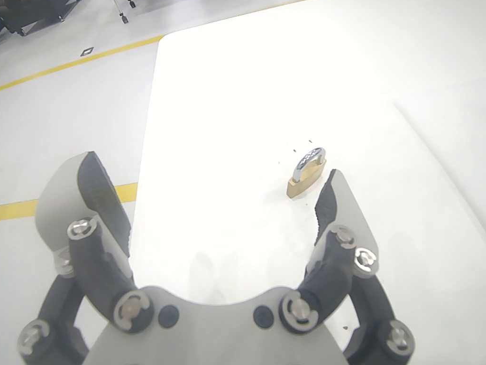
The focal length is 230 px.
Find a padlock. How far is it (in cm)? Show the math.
Location: (307, 174)
Endpoints: (288, 197), (324, 149)
Span in pixels = √((324 − 288)² + (197 − 149)²) = 60 px
Physical span ≈ 5.9 cm
Distance from the camera = focal length × physical span / span in pixels = 230 × 5.9 / 60 = 22.6 cm
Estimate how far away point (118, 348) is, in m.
0.052
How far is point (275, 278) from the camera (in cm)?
20.7
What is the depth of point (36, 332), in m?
0.063
